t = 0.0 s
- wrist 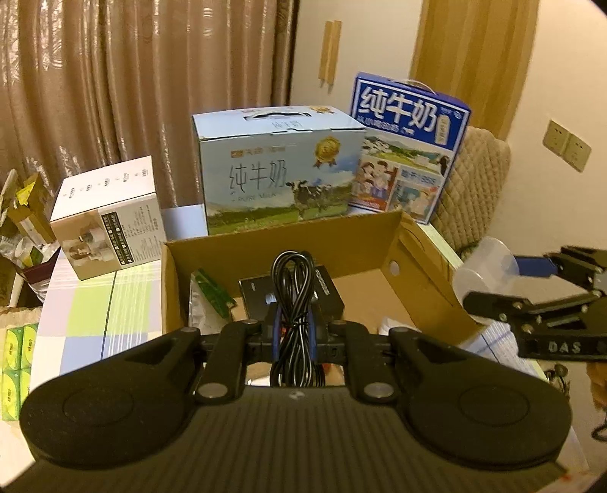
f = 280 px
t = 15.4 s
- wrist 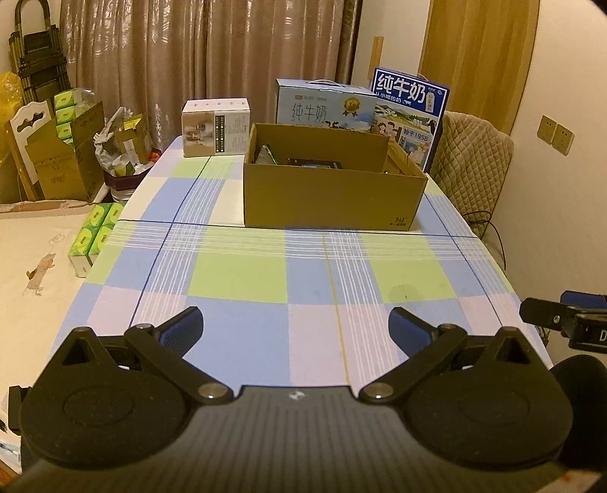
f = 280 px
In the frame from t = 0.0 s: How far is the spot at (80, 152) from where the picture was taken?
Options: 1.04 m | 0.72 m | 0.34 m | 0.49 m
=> 1.04 m
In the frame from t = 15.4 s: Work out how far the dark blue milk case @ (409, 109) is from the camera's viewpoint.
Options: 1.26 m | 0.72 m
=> 0.72 m
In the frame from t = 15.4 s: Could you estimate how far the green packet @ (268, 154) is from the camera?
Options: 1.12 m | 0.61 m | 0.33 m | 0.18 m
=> 0.61 m
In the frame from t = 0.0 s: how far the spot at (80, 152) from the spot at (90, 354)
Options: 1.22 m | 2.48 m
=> 1.22 m
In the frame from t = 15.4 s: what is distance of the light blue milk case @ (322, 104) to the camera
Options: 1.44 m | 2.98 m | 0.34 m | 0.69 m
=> 0.69 m
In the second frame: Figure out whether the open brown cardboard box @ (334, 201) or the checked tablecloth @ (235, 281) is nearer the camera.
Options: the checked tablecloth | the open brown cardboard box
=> the checked tablecloth
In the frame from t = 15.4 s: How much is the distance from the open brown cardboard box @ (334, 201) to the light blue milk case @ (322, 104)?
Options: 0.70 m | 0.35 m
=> 0.35 m
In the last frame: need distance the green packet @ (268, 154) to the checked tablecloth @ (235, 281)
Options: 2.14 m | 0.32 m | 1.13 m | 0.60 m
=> 0.32 m
